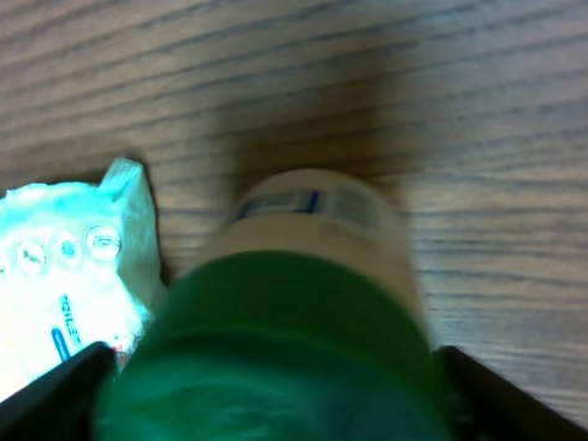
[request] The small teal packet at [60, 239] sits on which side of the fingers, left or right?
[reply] I'd say left.
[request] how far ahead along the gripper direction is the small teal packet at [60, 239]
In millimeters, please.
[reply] 48 mm along the approach axis.
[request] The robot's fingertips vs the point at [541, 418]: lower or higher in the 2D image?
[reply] The robot's fingertips are higher in the 2D image.
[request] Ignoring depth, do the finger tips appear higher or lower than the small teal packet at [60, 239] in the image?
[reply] In the image, the finger tips appear lower than the small teal packet at [60, 239].
